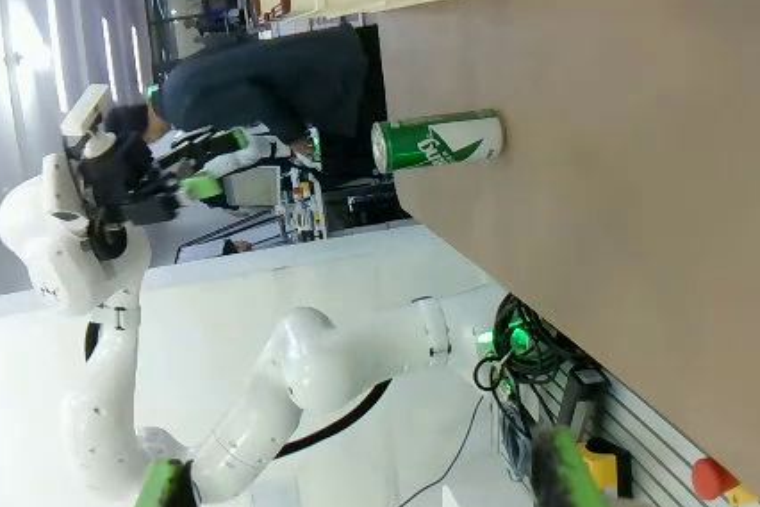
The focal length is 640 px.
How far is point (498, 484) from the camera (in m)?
1.199
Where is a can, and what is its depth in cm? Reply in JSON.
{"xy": [448, 140], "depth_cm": 64.1}
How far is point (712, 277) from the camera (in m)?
0.381
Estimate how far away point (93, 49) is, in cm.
493.2
